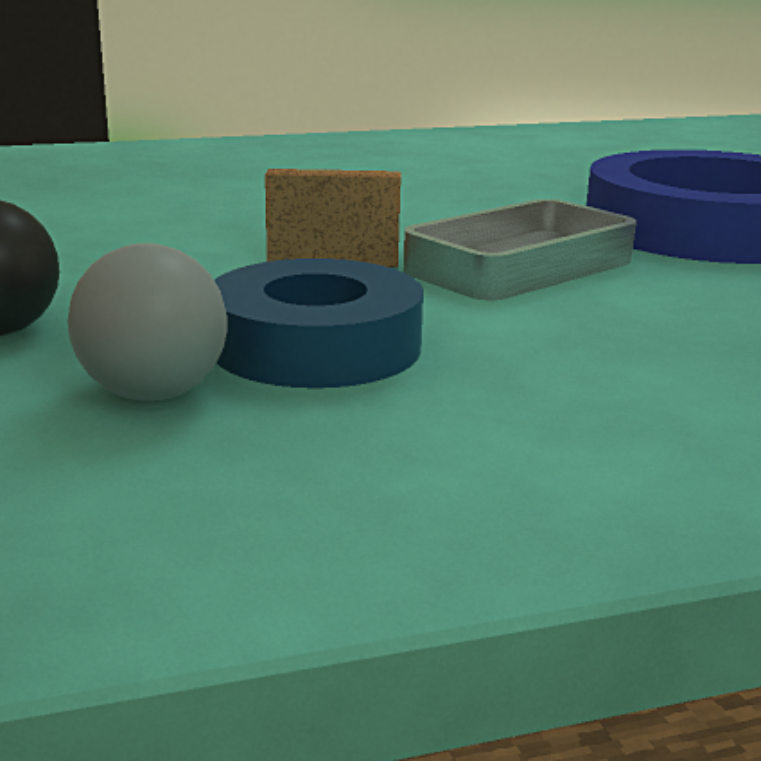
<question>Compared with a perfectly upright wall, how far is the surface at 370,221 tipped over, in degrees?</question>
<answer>0</answer>
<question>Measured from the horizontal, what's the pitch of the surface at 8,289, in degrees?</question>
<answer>86</answer>
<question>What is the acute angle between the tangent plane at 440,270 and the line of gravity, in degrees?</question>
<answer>0</answer>
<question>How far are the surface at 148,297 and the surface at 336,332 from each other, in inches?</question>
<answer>2.2</answer>
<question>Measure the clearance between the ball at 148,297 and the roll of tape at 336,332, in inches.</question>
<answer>0.2</answer>
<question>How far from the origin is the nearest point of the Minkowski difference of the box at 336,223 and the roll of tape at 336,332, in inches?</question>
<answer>2.1</answer>
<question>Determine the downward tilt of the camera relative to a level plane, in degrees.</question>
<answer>23</answer>
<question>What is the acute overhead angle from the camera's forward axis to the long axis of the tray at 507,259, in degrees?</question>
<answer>49</answer>
